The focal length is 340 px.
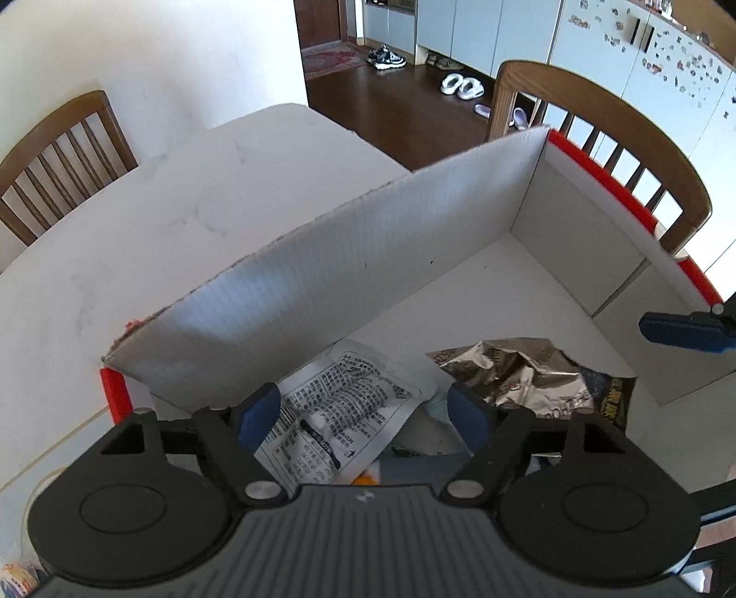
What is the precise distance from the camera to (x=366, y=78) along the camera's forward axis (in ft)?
6.28

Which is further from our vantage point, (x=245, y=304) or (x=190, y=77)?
(x=190, y=77)

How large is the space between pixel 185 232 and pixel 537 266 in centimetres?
31.1

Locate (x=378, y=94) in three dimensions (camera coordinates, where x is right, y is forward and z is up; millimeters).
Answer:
(80, 1797, 1274)

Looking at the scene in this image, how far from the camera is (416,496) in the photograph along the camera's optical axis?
2.22 inches

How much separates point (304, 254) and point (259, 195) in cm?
19.2

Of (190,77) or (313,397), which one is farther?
(190,77)

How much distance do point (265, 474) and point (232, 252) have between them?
9.40 inches

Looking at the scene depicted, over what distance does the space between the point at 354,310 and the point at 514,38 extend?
1.93 metres

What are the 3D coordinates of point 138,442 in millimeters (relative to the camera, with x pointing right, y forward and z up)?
(-65, 77, -39)

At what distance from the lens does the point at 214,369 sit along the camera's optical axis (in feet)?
0.52

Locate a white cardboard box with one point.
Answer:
(368, 257)

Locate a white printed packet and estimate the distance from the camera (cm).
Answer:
[340,414], 16.9 cm

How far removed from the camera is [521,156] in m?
0.18

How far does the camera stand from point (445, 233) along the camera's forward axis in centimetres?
20.5

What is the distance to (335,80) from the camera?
1.92m

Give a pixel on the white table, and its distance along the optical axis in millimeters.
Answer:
[137,221], 297 millimeters

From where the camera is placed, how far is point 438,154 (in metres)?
1.49

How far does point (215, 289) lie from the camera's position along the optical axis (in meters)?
0.13

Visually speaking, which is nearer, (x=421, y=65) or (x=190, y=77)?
(x=190, y=77)
